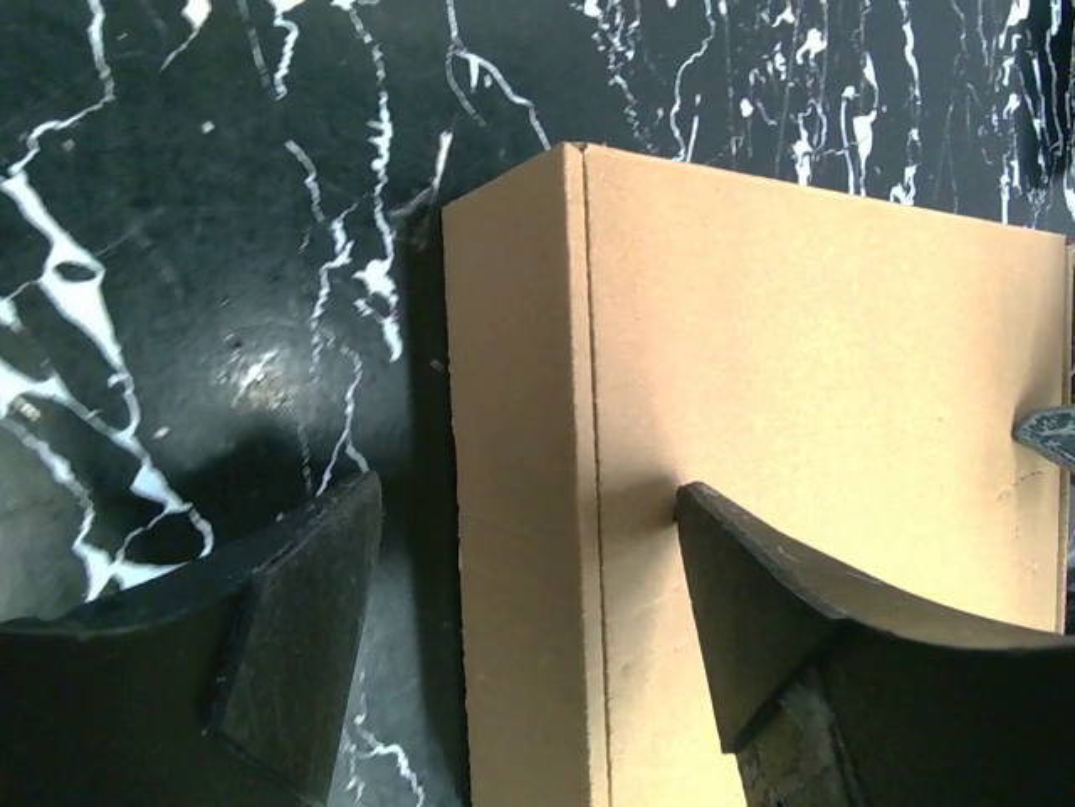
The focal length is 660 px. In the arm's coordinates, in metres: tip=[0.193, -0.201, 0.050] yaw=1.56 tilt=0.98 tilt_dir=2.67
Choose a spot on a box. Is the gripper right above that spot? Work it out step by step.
Box: pixel (830, 357)
Where the gripper would land: (531, 494)
Error right in the picture ≈ 0.088 m
Error up in the picture ≈ 0.034 m
Picture right, in the arm's axes = (cos(yaw), sin(yaw)) = (cos(1.56), sin(1.56)) = (0.011, 1.000)
Picture up, in the arm's axes = (-sin(yaw), cos(yaw)) = (-1.000, 0.011)
Move = error right * picture right + error up * picture up = 0.088 * (0.011, 1.000) + 0.034 * (-1.000, 0.011) = (-0.033, 0.088) m
Goal = tip + move = (0.193, -0.201) + (-0.033, 0.088) = (0.160, -0.113) m
Length of the move = sqrt((-0.033)^2 + 0.088^2) = 0.094 m
Lined up (within 0.02 m)? 0.094 >= 0.02, so no
